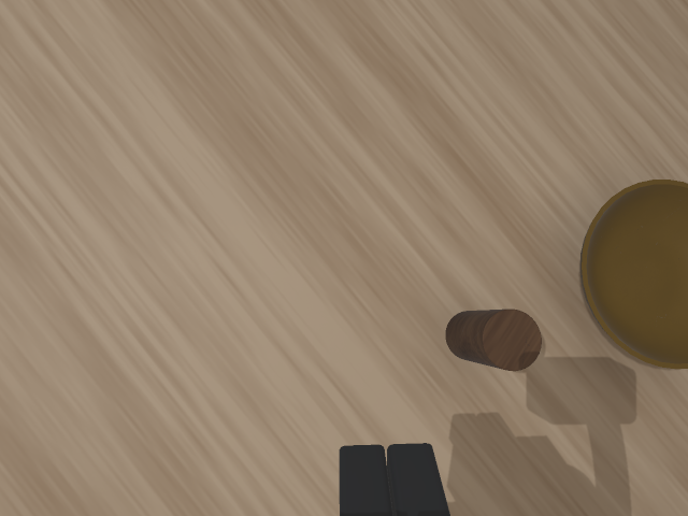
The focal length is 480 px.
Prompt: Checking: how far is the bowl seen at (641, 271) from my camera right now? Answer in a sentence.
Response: I'd estimate 311 mm.

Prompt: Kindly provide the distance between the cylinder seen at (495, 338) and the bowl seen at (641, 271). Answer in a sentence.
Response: My estimate is 141 mm.

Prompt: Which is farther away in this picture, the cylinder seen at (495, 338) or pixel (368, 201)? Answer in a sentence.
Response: Pixel (368, 201) is farther.

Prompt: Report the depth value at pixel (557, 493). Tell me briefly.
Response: Close to 293 mm.

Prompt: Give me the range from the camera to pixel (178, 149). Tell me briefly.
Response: About 296 mm.

